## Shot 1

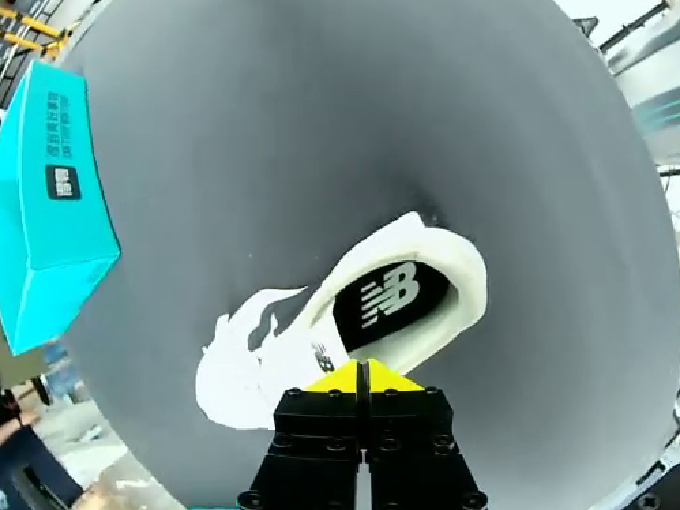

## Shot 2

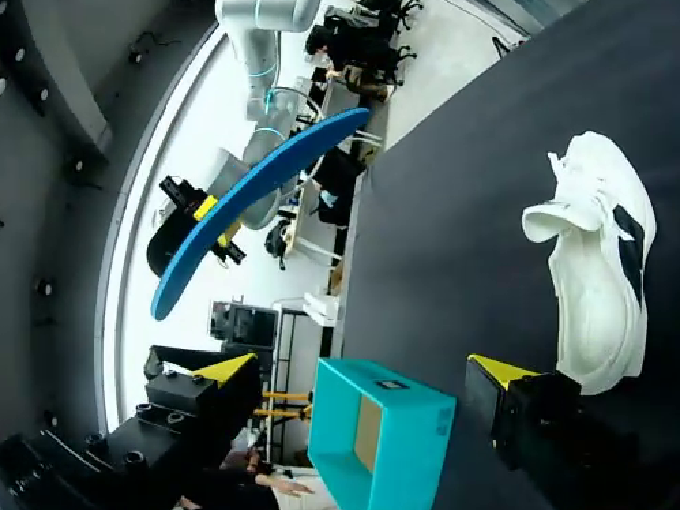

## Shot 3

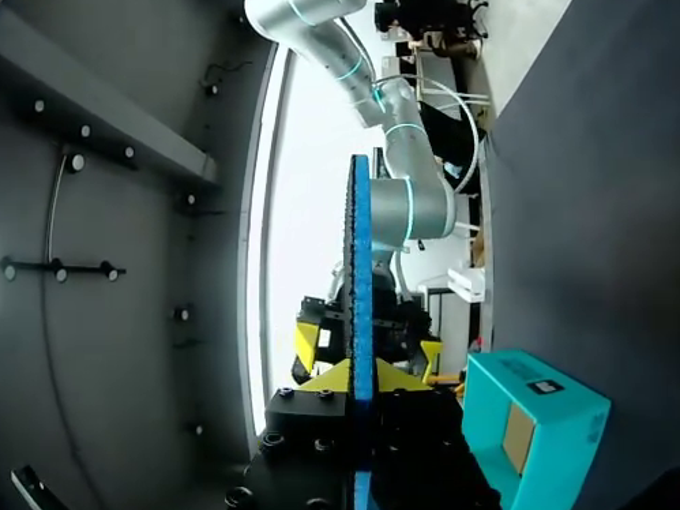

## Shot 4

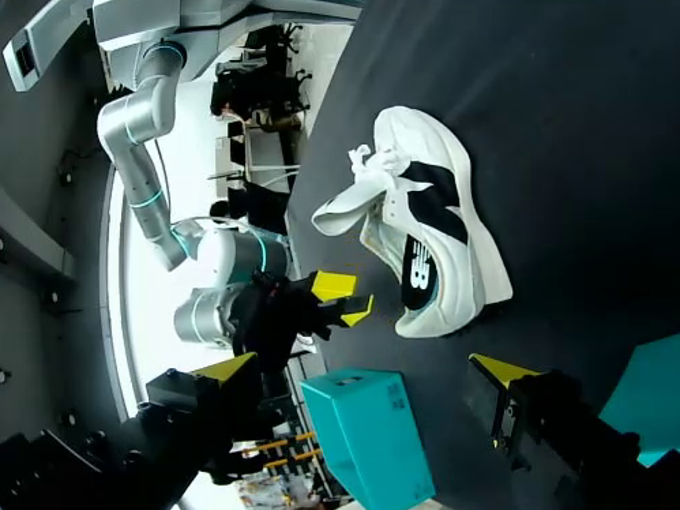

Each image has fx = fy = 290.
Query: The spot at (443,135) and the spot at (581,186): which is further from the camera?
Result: The spot at (443,135) is farther.
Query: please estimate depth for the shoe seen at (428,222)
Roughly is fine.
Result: 10 in.
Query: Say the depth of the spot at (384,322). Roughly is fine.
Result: I'd say 21 in.
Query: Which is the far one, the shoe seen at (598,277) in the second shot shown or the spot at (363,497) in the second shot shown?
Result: The spot at (363,497) in the second shot shown.
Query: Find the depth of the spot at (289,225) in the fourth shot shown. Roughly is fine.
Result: About 47 in from the camera.
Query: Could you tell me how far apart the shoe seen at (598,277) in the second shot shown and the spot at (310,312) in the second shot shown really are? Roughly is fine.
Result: Approximately 107 in.
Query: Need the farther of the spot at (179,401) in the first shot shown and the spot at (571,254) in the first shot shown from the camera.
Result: Probably the spot at (179,401) in the first shot shown.
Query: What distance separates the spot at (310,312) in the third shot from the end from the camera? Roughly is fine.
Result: Roughly 111 in from the viewpoint.
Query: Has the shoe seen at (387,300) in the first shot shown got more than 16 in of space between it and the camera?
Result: No
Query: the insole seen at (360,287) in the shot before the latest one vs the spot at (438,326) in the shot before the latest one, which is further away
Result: The spot at (438,326) in the shot before the latest one, I'd say.
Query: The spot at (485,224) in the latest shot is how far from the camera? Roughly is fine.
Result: Around 11 in.
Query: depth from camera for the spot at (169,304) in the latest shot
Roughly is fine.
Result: Depth: 111 in.
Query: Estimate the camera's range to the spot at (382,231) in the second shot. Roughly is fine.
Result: 33 in from the camera.
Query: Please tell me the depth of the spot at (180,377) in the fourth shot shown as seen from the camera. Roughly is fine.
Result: Close to 3 in.
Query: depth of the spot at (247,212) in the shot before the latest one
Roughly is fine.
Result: Somewhere near 119 in.
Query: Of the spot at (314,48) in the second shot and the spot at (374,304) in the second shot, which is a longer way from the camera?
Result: Farther: the spot at (314,48) in the second shot
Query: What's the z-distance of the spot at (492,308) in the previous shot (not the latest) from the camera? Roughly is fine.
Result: Depth: 31 in.
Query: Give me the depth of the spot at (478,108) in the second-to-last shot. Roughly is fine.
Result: Estimated at 104 in.
